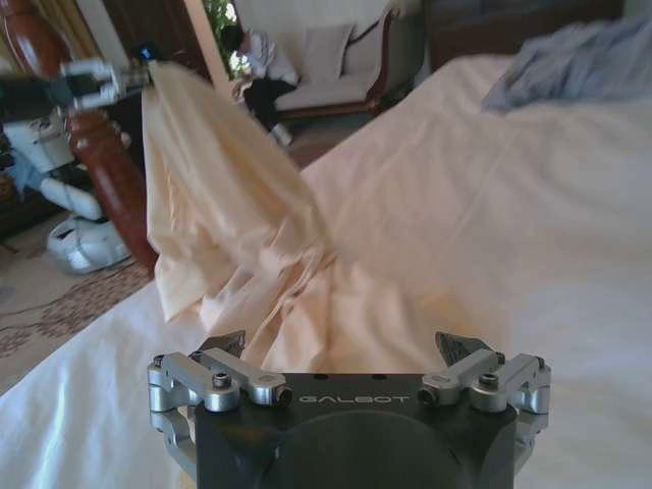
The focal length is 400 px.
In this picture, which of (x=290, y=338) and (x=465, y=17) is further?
(x=465, y=17)

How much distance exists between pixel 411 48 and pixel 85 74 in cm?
315.3

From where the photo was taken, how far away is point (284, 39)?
3994 millimetres

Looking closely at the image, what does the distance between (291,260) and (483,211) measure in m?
0.296

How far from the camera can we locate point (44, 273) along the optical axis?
232.5 centimetres

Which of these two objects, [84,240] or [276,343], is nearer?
[276,343]

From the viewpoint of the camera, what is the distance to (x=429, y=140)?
2.805 feet

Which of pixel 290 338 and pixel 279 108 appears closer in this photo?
pixel 290 338

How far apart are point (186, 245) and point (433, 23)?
2942mm

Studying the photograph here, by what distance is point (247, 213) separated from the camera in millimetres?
442

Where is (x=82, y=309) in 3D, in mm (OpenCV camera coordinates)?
(-1132, 290, 1874)

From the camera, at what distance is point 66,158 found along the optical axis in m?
2.171

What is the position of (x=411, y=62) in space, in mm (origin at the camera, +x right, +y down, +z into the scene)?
(714, -1479, 3164)

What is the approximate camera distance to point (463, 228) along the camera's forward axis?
1.789 ft

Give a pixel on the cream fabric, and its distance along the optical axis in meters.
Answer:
[219, 214], 0.435 meters

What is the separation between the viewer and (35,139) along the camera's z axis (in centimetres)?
206.2

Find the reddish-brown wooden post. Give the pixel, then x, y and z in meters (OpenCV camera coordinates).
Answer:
[102,153], at (-0.389, -0.168, 0.704)

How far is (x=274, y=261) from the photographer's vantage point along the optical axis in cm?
45.3

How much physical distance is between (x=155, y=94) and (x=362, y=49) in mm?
3518
